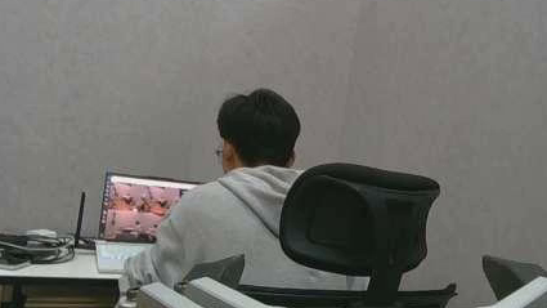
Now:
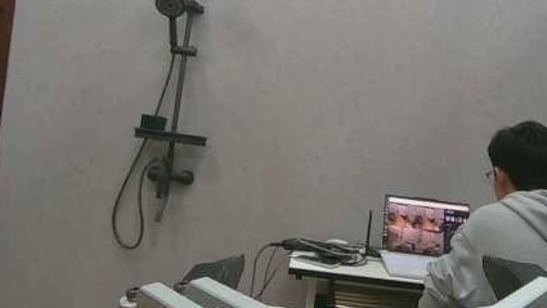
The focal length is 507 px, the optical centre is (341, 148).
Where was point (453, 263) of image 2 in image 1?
[156, 258]
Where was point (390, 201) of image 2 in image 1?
[112, 181]
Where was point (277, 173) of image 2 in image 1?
out of view
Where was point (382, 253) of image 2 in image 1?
[98, 244]
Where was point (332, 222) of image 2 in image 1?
[38, 208]
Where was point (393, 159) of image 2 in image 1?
[121, 130]
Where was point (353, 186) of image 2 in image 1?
[67, 162]
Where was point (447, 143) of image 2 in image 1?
[188, 114]
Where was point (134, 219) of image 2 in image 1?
out of view
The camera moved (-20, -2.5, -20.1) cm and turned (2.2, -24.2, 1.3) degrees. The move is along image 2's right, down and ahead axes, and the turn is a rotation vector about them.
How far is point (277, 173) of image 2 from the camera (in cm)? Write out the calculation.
Same point in image 1: out of view, so can't triangulate
Depth by eye ~ 215.0 cm
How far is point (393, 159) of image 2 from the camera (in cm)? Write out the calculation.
Same point in image 1: (121, 130)
Lens distortion: small
With the camera's turn undone = (121, 130) rotated by (-2.2, 24.2, -1.3) degrees = (348, 153)
Disparity in x = 348 - 393 = -45 px
Pixels from centre = 348 - 341 = 7 px
Depth = (focal length * move right - pixels from centre * move ahead) / disparity = (507 * (-20) - 7 * (-20.1)) / (-45) = (-10140 - (-140.7)) / (-45) = -9999.3 / (-45) = 222.2 cm
